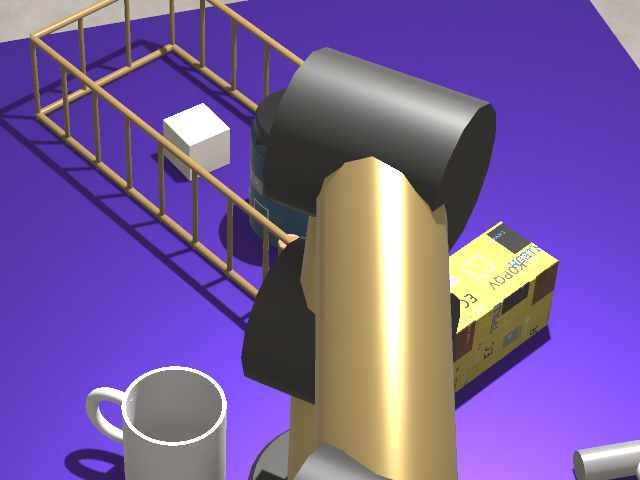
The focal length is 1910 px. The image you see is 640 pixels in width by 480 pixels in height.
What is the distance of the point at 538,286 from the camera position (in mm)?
1570

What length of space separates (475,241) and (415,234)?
427 mm

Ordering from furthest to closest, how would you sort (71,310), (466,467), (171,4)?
(171,4) → (71,310) → (466,467)

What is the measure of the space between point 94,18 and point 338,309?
2.098m

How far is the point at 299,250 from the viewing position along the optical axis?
131.8 cm

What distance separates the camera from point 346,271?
45.26 inches

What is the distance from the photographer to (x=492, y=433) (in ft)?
5.035

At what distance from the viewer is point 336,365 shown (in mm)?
1118

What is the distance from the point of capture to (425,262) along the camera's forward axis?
3.791ft

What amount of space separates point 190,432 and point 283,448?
8.7 cm

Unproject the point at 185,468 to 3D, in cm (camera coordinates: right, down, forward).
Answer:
(-10.1, 17.1, 143.1)

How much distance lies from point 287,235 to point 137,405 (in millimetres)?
191

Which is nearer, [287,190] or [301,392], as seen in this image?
[287,190]

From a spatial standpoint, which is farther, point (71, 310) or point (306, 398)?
point (71, 310)

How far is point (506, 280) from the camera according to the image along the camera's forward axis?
1553mm

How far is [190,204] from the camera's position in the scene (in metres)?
1.716

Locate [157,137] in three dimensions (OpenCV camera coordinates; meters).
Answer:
(-0.139, -0.087, 1.632)

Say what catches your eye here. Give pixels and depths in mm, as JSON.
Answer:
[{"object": "mug", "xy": [168, 418], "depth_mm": 1504}]
